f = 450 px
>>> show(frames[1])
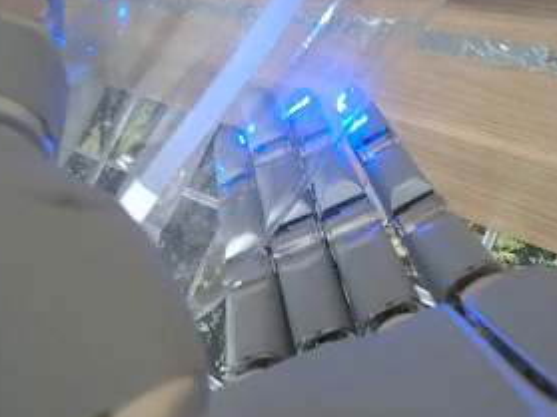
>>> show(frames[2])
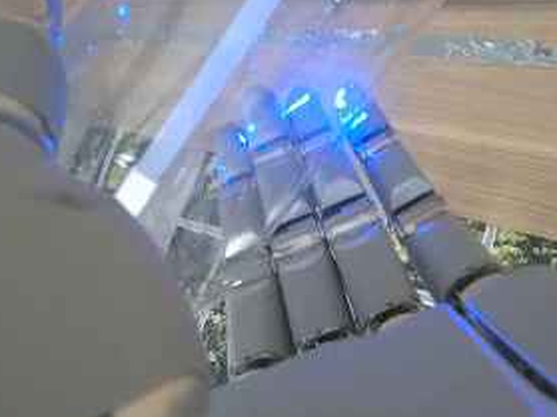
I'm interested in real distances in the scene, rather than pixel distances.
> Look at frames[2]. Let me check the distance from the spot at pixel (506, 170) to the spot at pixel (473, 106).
I get 3 inches.
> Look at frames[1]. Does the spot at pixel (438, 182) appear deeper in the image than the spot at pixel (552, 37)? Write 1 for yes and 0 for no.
1
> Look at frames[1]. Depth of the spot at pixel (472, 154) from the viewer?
Close to 13 inches.
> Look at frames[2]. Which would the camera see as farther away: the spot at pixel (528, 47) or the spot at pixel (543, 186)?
The more distant is the spot at pixel (543, 186).
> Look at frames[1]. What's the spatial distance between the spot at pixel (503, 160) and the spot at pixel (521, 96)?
3 inches
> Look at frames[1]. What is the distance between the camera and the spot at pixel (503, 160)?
Its depth is about 13 inches.
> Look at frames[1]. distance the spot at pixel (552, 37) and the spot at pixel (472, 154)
Around 6 inches, point to point.
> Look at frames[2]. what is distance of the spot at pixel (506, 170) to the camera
Close to 13 inches.
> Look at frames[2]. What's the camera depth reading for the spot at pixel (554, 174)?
Roughly 12 inches from the viewpoint.
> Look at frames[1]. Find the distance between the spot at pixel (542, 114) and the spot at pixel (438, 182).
roughly 7 inches
